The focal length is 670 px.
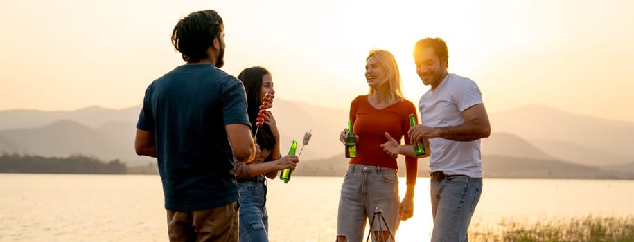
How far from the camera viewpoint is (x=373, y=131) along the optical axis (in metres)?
6.21

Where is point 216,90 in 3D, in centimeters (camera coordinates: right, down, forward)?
(-54, -16, 355)

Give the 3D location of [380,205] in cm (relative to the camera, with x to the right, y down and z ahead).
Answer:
(58, 78, 616)

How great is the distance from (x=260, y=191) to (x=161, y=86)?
175 cm

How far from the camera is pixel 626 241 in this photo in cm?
1573

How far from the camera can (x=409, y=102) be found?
6.39m

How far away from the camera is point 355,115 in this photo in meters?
6.46

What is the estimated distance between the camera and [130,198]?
73.1m

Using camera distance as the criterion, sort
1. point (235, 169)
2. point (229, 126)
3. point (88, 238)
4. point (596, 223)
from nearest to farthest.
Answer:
point (229, 126), point (235, 169), point (596, 223), point (88, 238)

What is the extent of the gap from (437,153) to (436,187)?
28 cm

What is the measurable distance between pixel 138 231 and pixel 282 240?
10434mm

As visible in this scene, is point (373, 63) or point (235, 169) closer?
point (235, 169)

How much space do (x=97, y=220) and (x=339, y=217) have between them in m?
41.7

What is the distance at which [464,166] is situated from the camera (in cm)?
525

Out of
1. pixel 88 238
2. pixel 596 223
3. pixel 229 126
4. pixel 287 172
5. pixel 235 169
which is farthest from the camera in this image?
pixel 88 238

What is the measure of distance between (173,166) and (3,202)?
2655 inches

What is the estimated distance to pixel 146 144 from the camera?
3973mm

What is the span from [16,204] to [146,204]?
11757 millimetres

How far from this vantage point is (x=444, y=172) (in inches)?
210

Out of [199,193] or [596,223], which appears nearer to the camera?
[199,193]

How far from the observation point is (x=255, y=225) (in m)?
5.07

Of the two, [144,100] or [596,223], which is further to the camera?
[596,223]

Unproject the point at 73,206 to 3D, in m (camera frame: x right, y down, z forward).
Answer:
(-21.64, 7.61, 59.22)
